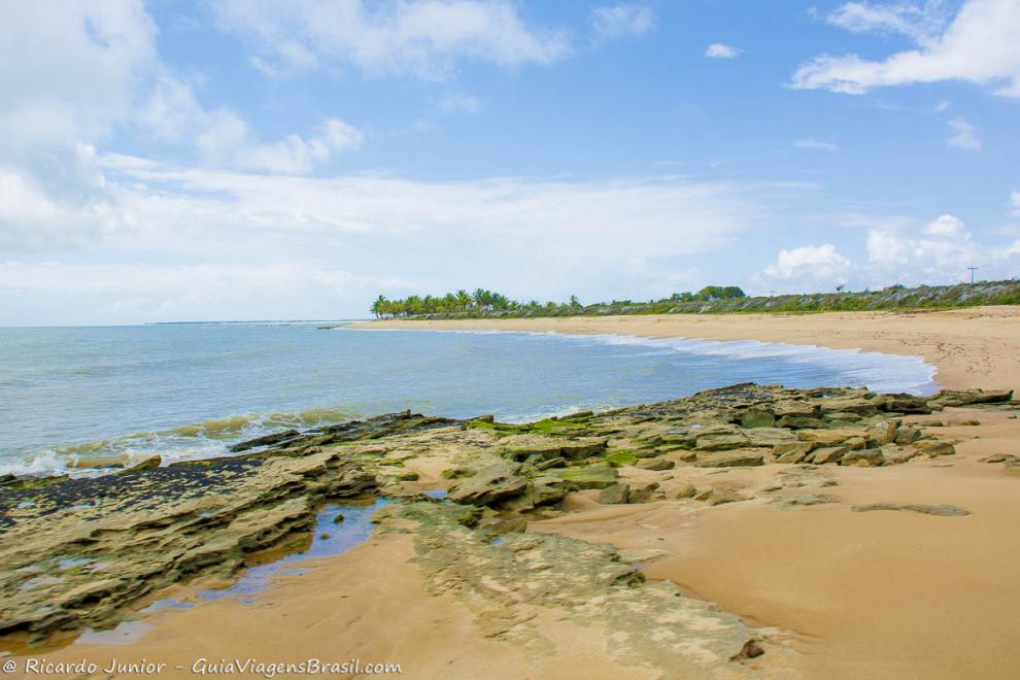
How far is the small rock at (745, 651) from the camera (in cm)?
346.3
